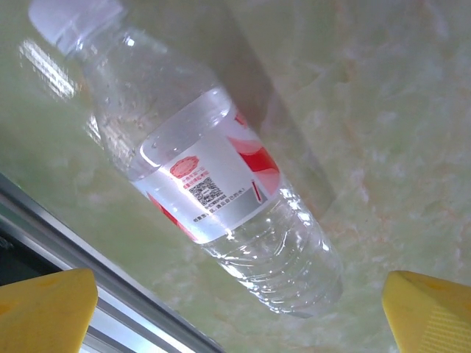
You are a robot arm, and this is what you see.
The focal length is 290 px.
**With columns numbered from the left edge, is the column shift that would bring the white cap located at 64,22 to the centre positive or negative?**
Positive

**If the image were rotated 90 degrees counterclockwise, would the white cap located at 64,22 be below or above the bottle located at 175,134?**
Below

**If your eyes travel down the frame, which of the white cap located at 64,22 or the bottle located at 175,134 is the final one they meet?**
The bottle

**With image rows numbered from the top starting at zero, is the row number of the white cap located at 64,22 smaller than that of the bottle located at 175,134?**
Yes

